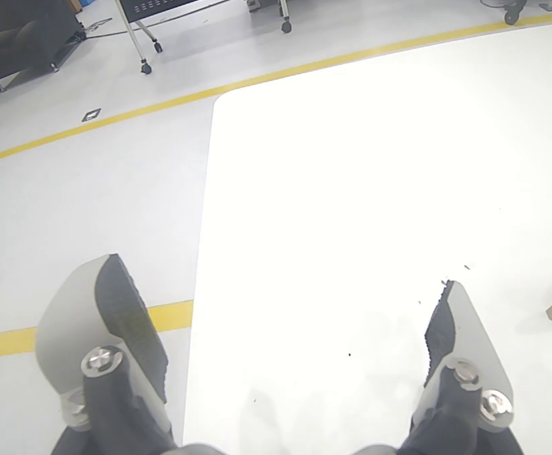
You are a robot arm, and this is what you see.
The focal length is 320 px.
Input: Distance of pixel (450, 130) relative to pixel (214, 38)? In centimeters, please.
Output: 296
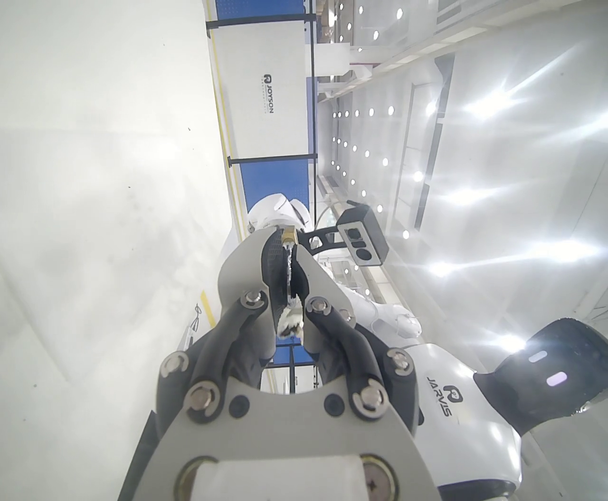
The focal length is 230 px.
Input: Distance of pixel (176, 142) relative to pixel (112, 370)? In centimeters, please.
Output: 35
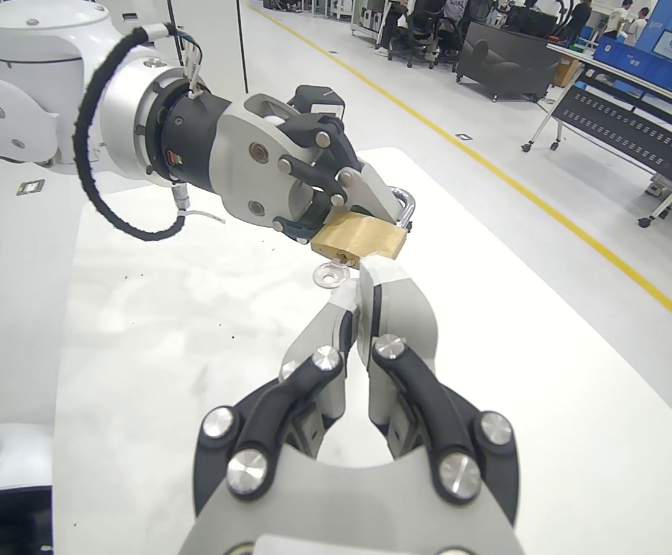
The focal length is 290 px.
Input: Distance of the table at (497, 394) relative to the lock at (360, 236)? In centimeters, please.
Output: 25
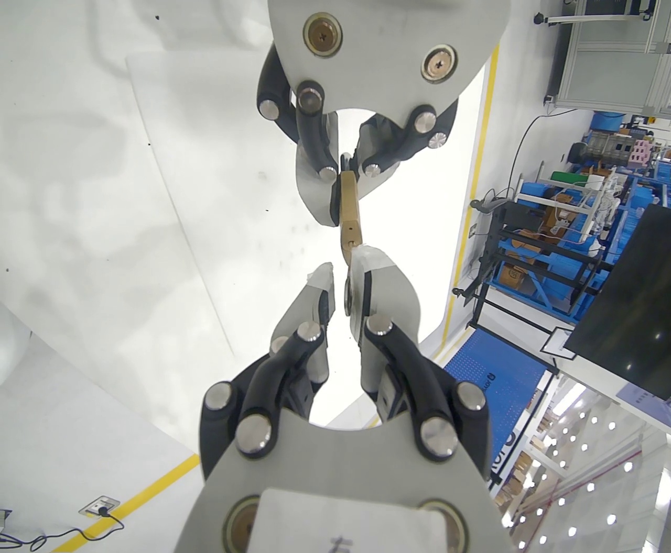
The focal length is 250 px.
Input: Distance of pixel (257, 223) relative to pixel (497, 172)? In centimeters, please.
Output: 269
